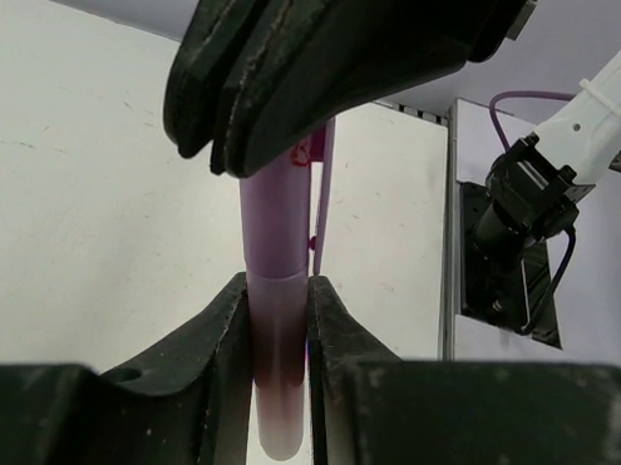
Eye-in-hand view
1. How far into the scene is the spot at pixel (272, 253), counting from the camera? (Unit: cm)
Maybe 10.2 cm.
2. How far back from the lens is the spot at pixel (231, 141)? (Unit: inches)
I'd say 2.7 in.
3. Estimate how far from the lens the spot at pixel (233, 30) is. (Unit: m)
I'd say 0.068 m.
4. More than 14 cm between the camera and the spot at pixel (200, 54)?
no
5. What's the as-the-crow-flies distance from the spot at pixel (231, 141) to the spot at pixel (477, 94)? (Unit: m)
The distance is about 0.756 m.
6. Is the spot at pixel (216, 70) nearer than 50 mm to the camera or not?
no
